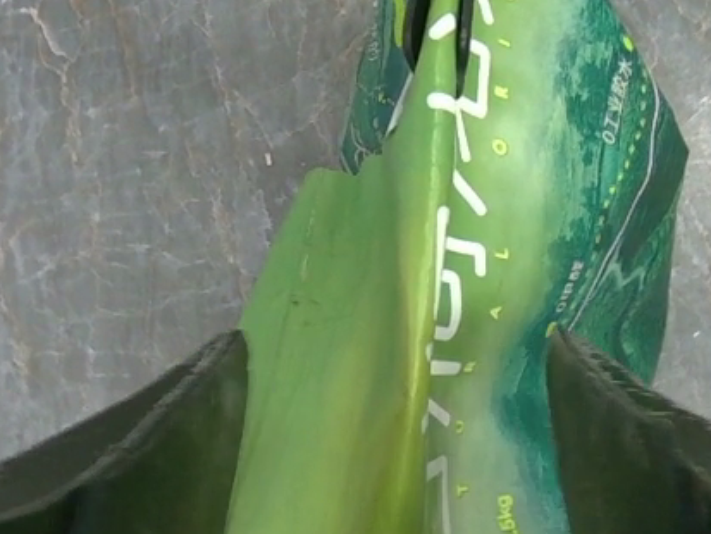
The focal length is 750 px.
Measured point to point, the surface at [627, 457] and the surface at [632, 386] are 0.016 m apart.
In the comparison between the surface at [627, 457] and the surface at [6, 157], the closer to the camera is the surface at [627, 457].
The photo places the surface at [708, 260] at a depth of 0.306 m.
